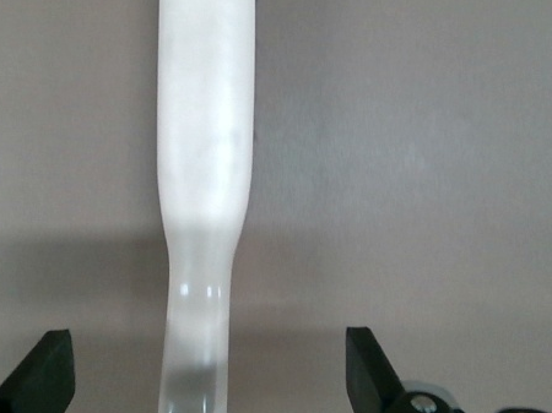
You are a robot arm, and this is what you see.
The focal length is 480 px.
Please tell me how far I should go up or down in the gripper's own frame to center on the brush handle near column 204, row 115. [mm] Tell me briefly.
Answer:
Around 76 mm up, I think.
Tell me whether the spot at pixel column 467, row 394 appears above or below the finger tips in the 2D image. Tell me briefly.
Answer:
In the 2D image, the spot at pixel column 467, row 394 is below the finger tips.
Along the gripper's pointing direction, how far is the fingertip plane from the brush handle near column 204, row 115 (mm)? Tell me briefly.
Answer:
23 mm along the approach axis.
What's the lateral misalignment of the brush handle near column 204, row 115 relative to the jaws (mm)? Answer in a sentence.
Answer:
It comes to 3 mm to the left.
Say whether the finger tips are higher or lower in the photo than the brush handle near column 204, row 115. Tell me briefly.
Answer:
The finger tips are lower in the photo.
